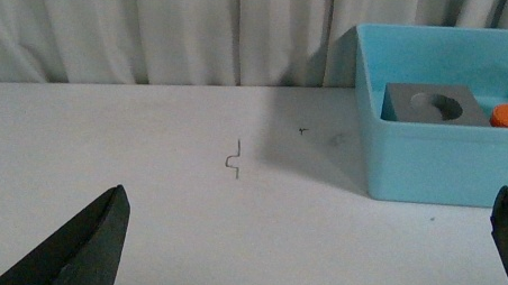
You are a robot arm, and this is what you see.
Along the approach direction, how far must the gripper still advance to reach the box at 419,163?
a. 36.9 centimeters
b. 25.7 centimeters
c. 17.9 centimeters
b
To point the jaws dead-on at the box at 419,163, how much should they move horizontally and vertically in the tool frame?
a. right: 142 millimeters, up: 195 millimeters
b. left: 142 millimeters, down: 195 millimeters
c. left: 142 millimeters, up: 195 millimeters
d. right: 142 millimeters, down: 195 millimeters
d
